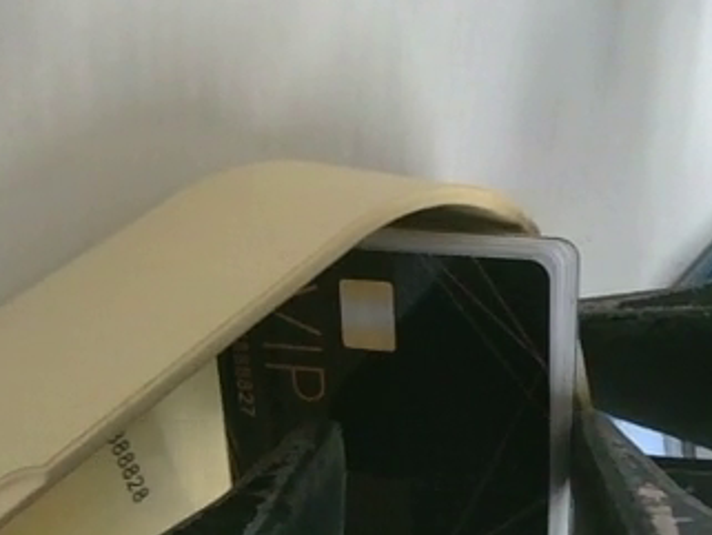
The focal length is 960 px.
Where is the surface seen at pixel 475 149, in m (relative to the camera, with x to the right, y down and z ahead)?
(0.025, -0.024, 0.198)

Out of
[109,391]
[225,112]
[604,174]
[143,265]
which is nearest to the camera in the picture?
[109,391]

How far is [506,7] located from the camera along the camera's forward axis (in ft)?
0.644

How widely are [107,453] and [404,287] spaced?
0.050 metres

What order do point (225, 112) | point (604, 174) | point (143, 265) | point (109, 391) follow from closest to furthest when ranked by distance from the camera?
point (109, 391) → point (143, 265) → point (225, 112) → point (604, 174)

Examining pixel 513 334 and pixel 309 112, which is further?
pixel 309 112

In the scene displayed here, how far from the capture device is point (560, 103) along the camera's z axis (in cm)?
21.6

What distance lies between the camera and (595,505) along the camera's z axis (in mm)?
115

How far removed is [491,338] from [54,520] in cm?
6.7

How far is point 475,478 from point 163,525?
0.051m

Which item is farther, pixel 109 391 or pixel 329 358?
pixel 329 358

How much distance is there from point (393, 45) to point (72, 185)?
66mm

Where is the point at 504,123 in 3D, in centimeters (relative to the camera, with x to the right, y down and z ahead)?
(3.2, -3.0, 20.3)

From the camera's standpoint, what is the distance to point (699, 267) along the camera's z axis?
279 millimetres

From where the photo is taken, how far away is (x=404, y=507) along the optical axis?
14.5 cm

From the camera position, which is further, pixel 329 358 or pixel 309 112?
pixel 309 112

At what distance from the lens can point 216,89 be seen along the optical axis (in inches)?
5.98

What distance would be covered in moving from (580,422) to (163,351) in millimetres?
61

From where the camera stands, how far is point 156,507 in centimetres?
15.4

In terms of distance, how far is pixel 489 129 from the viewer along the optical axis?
0.200 m

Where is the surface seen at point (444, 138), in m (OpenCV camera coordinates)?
(0.018, -0.025, 0.191)

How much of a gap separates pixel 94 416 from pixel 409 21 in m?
0.103

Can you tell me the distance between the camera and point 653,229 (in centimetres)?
25.8
